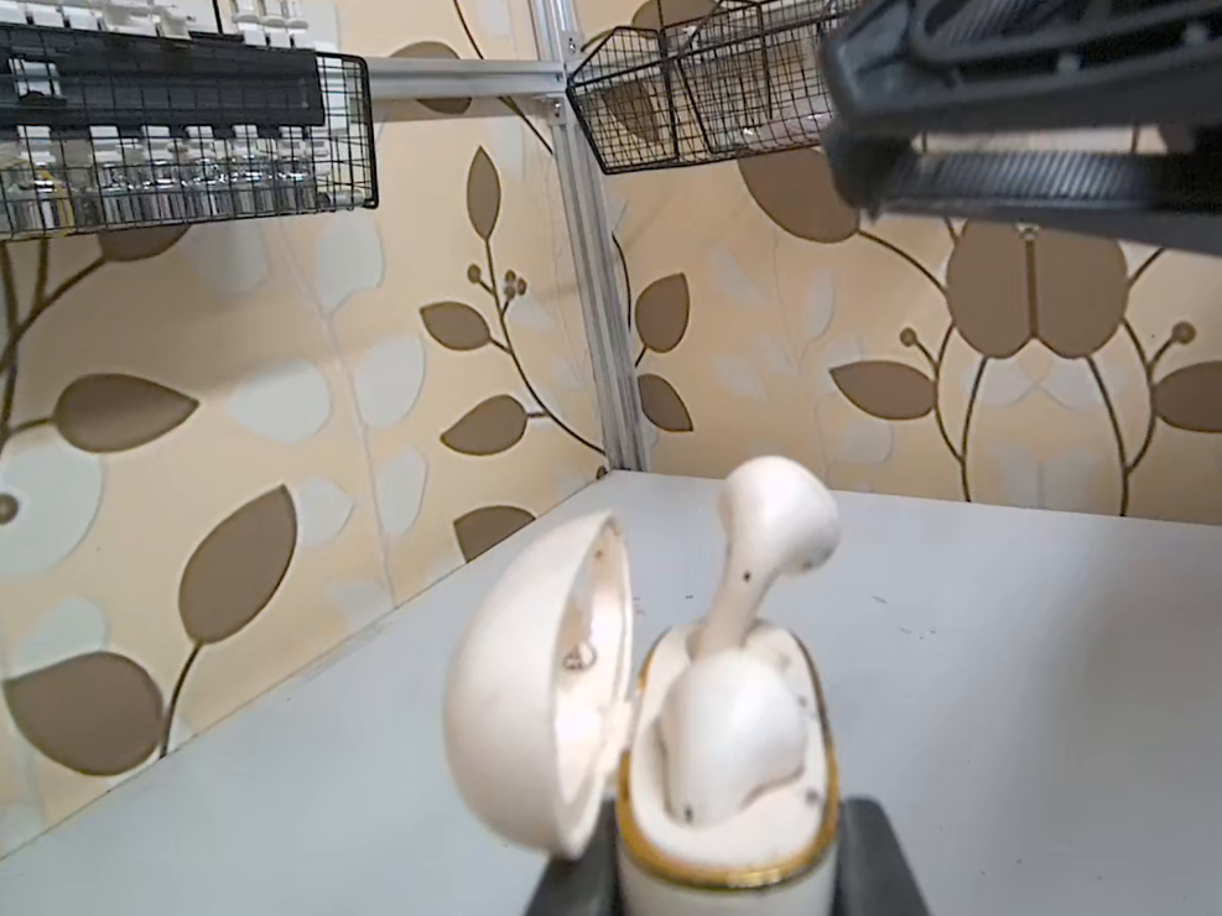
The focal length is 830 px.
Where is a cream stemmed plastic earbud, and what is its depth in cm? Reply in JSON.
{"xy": [734, 713], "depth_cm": 8.0}
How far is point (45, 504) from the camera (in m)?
0.53
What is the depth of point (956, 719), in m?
0.47
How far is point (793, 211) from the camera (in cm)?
82.6
